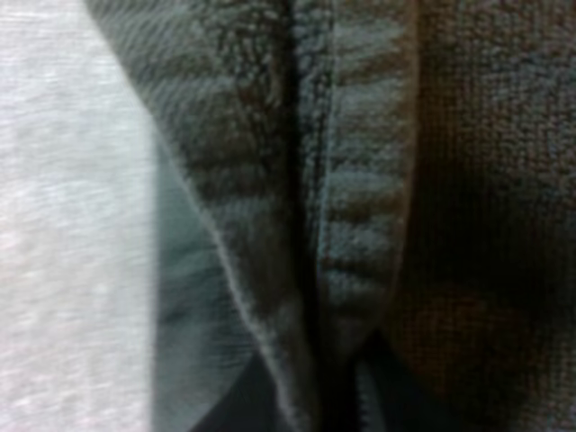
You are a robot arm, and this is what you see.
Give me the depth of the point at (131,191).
15.5 centimeters
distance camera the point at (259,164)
12.7 centimeters
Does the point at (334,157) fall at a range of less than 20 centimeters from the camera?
Yes
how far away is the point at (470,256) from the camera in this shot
14.9 centimeters
